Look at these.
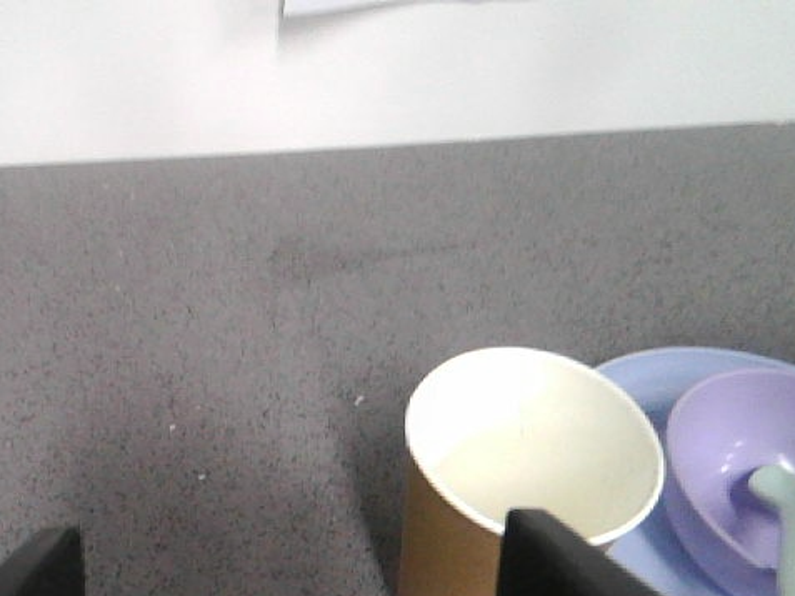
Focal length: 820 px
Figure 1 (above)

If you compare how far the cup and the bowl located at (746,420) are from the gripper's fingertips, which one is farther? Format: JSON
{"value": "bowl"}
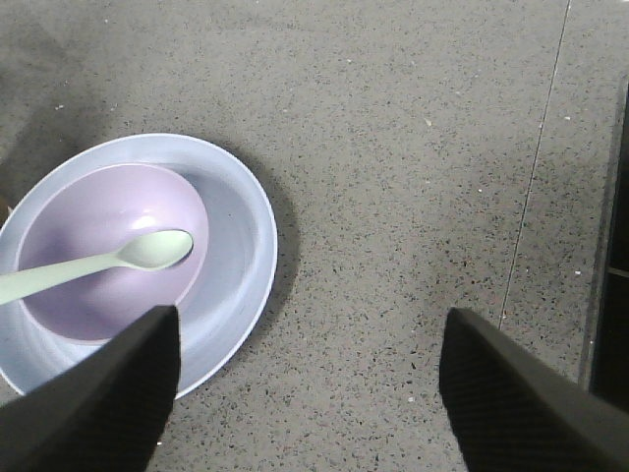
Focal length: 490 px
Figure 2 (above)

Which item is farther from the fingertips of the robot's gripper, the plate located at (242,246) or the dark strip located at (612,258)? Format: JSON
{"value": "dark strip"}
